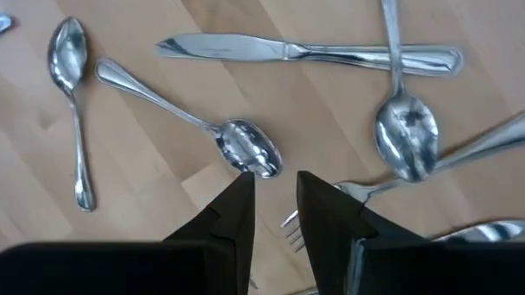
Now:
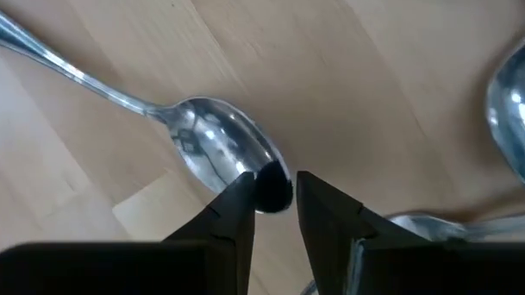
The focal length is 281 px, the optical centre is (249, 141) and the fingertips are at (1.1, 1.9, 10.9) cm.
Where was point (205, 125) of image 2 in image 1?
[236, 135]
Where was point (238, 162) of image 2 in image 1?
[254, 155]
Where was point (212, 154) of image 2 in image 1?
[239, 151]
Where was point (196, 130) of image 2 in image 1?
[231, 138]
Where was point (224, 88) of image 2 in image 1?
[246, 115]
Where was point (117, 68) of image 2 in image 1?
[187, 102]
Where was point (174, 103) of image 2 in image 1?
[218, 122]
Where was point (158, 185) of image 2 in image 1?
[208, 169]
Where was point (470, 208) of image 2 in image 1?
[375, 179]
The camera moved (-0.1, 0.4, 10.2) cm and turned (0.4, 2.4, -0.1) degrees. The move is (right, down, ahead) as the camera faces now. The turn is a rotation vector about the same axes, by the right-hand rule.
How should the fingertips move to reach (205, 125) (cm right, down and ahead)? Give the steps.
Match in image 1: (236, 135)
Lens distortion: small
Without the rotation = (236, 135) rotated by (-0.4, -2.4, 0.1) degrees = (224, 137)
Parallax in x = 224 - 205 = 19 px
Pixels from centre = 224 - 249 = -25 px
Depth = (focal length * move right - pixels from centre * move ahead) / parallax = (281 * (-0.1) - (-25) * 10.2) / 19 = (-28.1 - (-255)) / 19 = 226.9 / 19 = 11.9 cm
Right of the camera = (x - centre x) * depth / focal length = (205 - 249) * 11.9 / 281 = -1.9 cm
Down from the camera = (y - centre y) * depth / focal length = (125 - 141) * 11.9 / 281 = -0.7 cm
Offset = (right, down, depth) - fingertips = (-1.9, -0.7, 11.9) - (1.1, 1.9, 10.9) = (-3.0, -2.6, 1.0) cm
Between the fingers? no
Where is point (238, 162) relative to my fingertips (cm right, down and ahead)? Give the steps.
Match in image 1: (254, 155)
Lens distortion: small
Without the rotation = (254, 155) rotated by (-0.4, -2.4, 0.1) degrees = (242, 157)
Parallax in y = 157 - 162 = -5 px, too small to triangulate
Estimated depth ≈ 11.1 cm
Right of the camera = (x - centre x) * depth / focal length = (238 - 249) * 11.1 / 281 = -0.4 cm
Down from the camera = (y - centre y) * depth / focal length = (162 - 141) * 11.1 / 281 = 0.8 cm
Offset = (right, down, depth) - fingertips = (-0.4, 0.8, 11.1) - (1.1, 1.9, 10.9) = (-1.5, -1.1, 0.2) cm
Between the fingers? maybe
